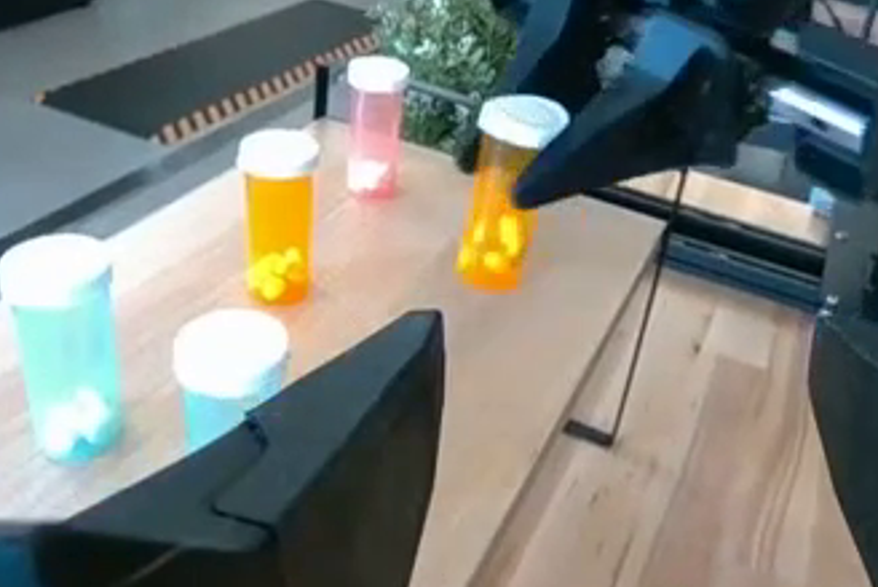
Sideways move to line up with the held bottle near <501, 197>, please. A rough figure will do.
32 mm to the left to line up with the held bottle near <501, 197>.
How far does the TCP still need to travel forward to reach the level of the held bottle near <501, 197>? A rough figure will do.
Around 186 mm to go.
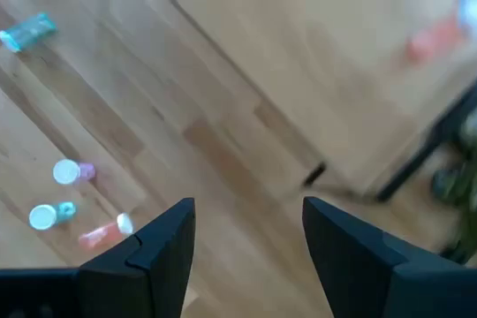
Sideways move to line up with the red-pink bottle near <437, 40>, please. A rough figure will do.
182 mm to the right to line up with the red-pink bottle near <437, 40>.
How far does the TCP still need to travel forward to reach the level of the red-pink bottle near <437, 40>? A rough figure will do.
Around 185 mm to go.
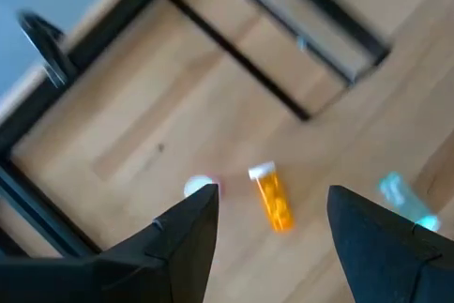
How far does the TCP still need to travel forward to reach the level of the small orange white-capped medicine bottle near <272, 198>? A rough figure will do.
Around 165 mm to go.
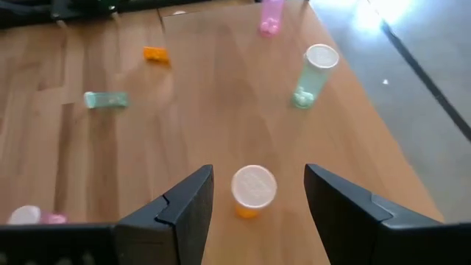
How far does the TCP still need to travel forward to reach the level of the orange bottle near <254, 191>? A rough figure will do.
Around 25 mm to go.
